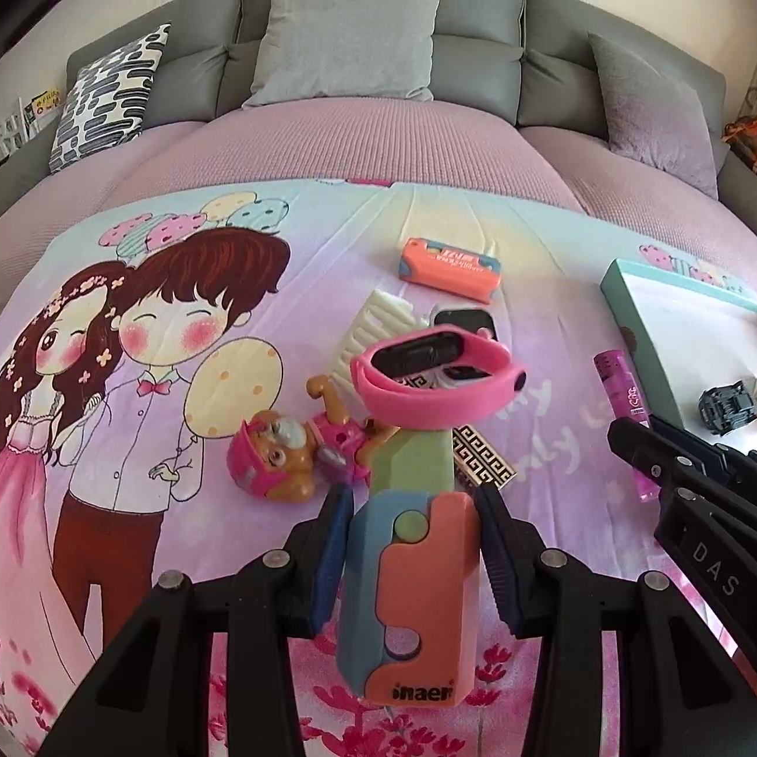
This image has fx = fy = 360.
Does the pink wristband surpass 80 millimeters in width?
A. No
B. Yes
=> A.
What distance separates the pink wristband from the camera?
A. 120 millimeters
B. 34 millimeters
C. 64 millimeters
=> A.
